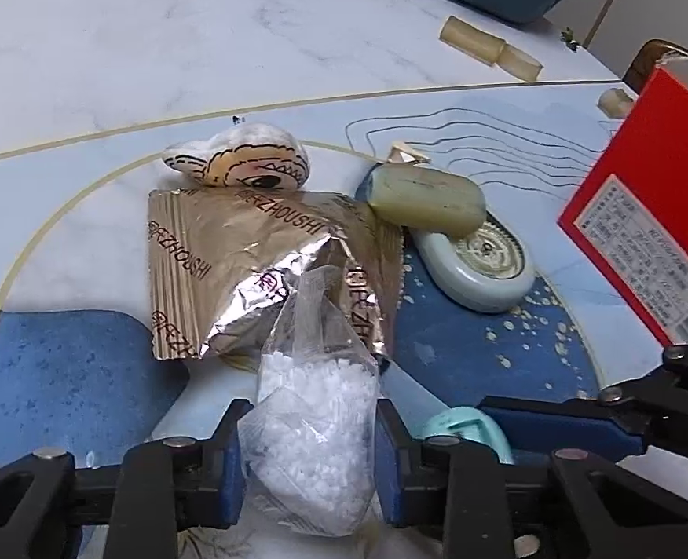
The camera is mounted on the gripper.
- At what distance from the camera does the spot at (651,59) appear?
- 65.5 cm
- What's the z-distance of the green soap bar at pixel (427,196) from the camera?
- 24.2 cm
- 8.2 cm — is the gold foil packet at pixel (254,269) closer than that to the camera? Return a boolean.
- false
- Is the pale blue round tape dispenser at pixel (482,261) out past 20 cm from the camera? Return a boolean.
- true
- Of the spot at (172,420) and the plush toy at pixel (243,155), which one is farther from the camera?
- the plush toy at pixel (243,155)
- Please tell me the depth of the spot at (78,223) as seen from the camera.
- 21.8 cm
